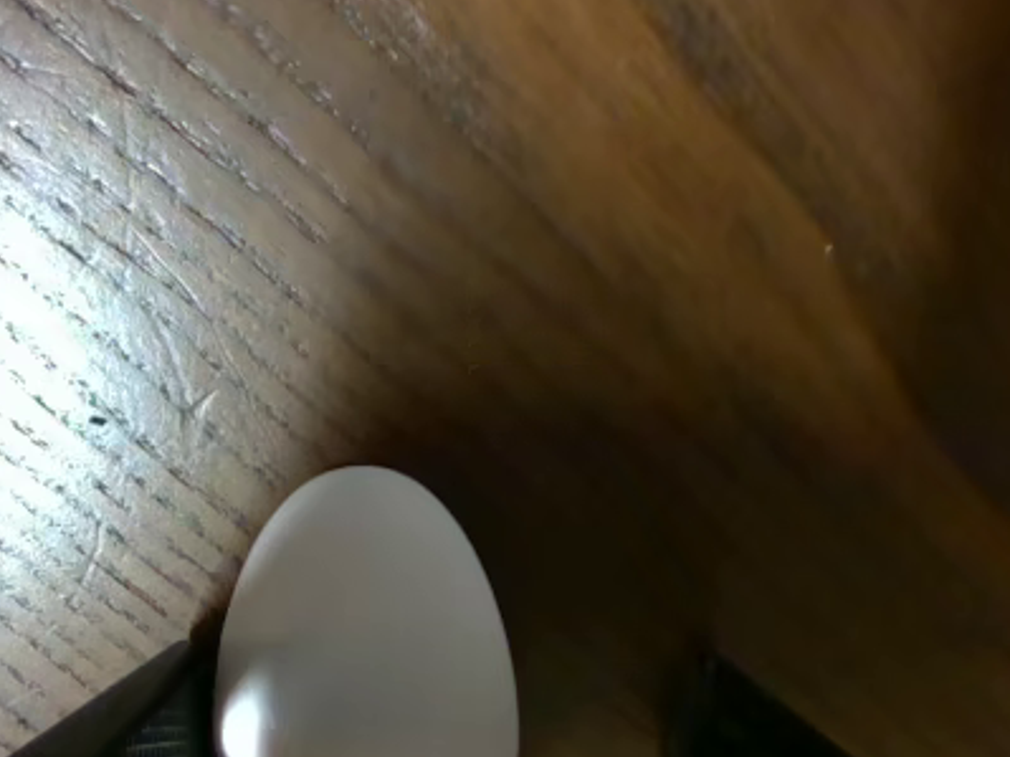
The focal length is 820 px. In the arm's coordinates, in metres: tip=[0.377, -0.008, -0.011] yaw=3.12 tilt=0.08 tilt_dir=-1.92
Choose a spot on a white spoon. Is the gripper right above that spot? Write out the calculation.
White spoon: at (363, 684)
Going straight down, the gripper lands at: (441, 713)
Gap right in the image ≈ -0.008 m
Gap up in the image ≈ 0.010 m
Image right, in the arm's axes = (cos(yaw), sin(yaw)) = (cos(3.12), sin(3.12)) = (-1.000, 0.022)
Image up, in the arm's axes = (-sin(yaw), cos(yaw)) = (-0.022, -1.000)
Move = gap right × image right + gap up × image up = -0.008 × (-1.000, 0.022) + 0.010 × (-0.022, -1.000) = (0.008, -0.010) m
New position = tip + move = (0.377, -0.008) + (0.008, -0.010) = (0.385, -0.018) m
Length of the move = √(0.008² + (-0.010)²) = 0.013 m
Lined up (within 0.02 m)? 0.013 < 0.02, so yes
